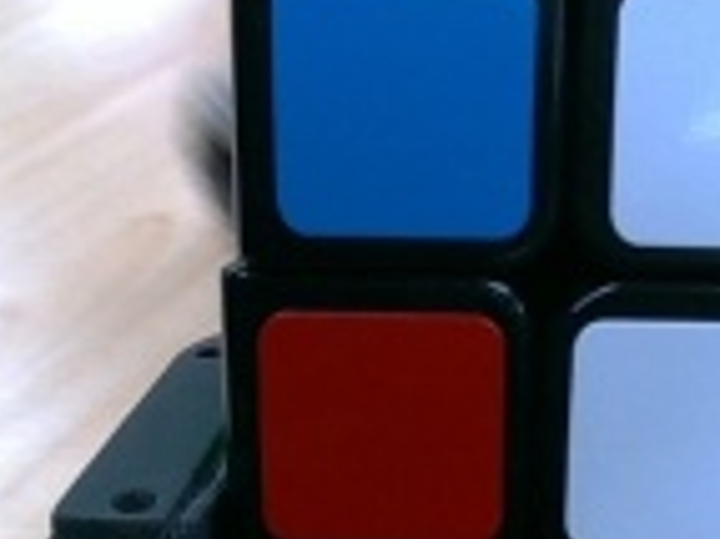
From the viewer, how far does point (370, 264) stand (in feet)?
0.244

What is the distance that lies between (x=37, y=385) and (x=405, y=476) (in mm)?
171

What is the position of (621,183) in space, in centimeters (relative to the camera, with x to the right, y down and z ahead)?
(1.7, -0.6, 7.0)

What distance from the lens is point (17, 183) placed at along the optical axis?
28.9 cm

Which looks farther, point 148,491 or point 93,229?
point 93,229

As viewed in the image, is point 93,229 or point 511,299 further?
point 93,229

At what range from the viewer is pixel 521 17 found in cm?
7.0

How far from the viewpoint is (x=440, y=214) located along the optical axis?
0.238 ft

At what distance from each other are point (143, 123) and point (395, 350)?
0.243 meters

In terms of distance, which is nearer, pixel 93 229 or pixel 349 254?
pixel 349 254

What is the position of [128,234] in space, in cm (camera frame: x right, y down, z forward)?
(-5.3, -0.8, 26.9)

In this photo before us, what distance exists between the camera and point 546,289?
0.240ft

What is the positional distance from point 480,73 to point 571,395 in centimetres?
2.2

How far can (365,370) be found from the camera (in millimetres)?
75

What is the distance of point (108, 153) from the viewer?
297 mm

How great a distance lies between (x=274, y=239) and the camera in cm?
7.5

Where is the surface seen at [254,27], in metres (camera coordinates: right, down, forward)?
(-0.006, -0.015, 0.073)

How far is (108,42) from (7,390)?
5.63 inches

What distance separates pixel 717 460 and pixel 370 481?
0.024 m

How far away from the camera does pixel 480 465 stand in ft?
0.245
